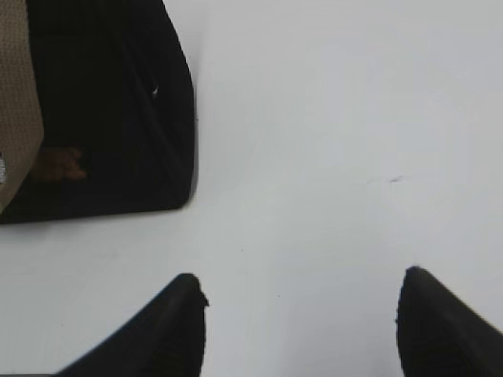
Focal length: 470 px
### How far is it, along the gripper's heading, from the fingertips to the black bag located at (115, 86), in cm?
19.7 cm

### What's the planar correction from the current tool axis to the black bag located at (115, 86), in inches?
left: 4.3 in / up: 0.9 in

